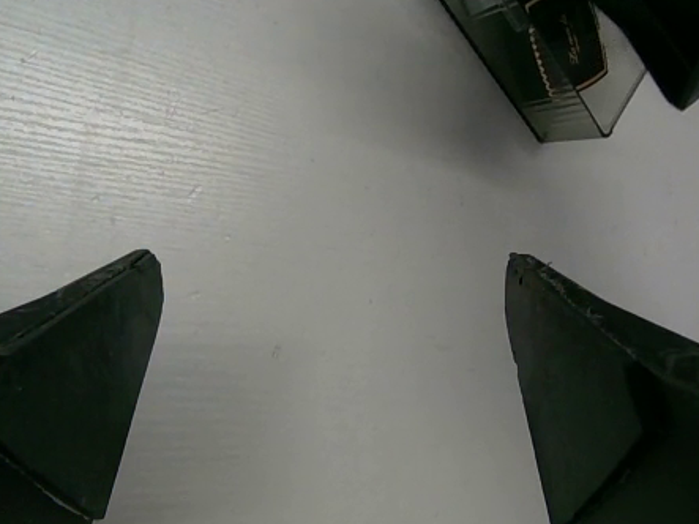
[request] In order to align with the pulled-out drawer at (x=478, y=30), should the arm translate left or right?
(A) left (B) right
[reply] B
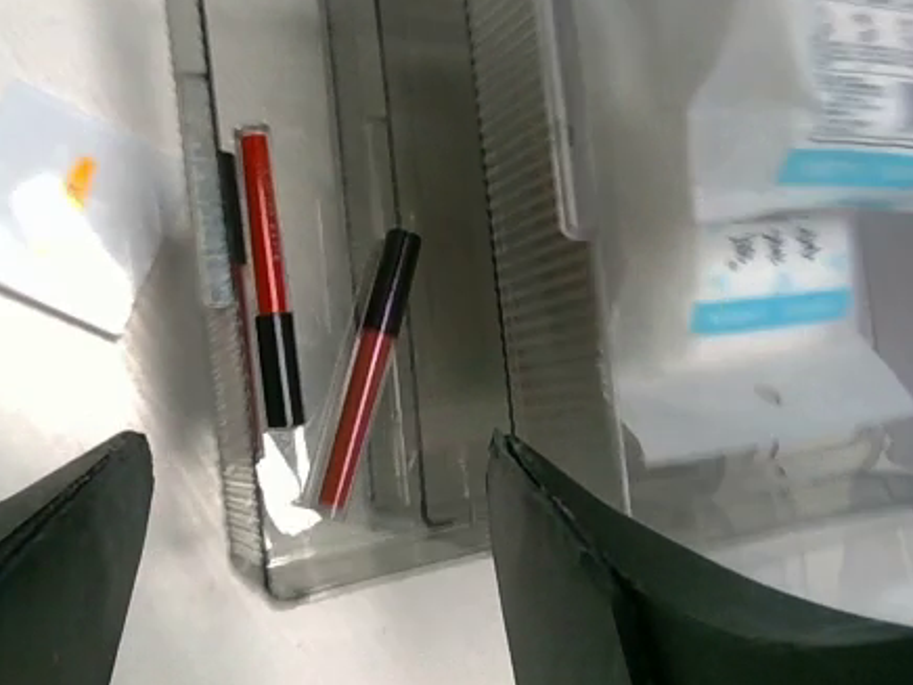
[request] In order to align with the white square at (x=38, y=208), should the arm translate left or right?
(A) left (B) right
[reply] A
